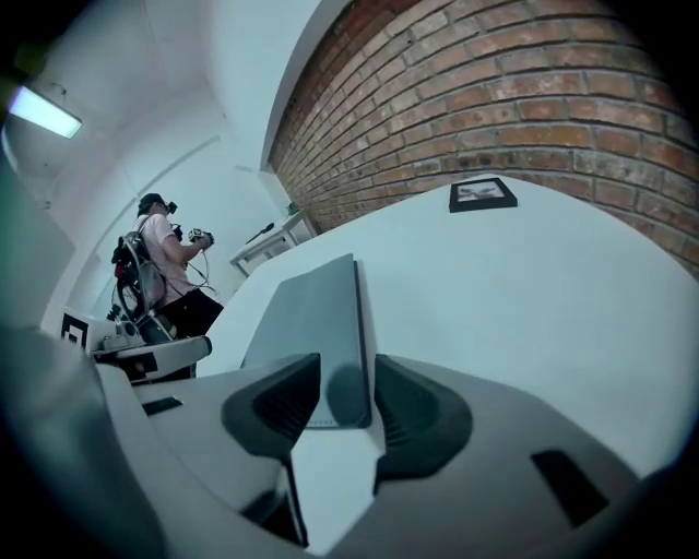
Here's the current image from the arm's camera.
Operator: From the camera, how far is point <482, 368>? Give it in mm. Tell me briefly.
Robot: In this image, the depth of point <482, 368> is roughly 83 millimetres.
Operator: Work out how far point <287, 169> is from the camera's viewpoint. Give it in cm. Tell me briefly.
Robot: Looking through the camera, point <287, 169> is about 138.1 centimetres away.
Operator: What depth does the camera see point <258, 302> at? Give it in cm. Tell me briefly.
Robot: From the lens, point <258, 302> is about 31.4 centimetres away.
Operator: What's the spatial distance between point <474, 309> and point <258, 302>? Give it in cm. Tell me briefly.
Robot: A straight line from point <474, 309> to point <258, 302> would be 35.5 centimetres long.
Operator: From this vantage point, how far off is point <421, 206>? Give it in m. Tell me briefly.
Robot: In camera coordinates, point <421, 206> has a depth of 0.321 metres.
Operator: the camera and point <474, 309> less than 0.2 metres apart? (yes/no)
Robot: yes
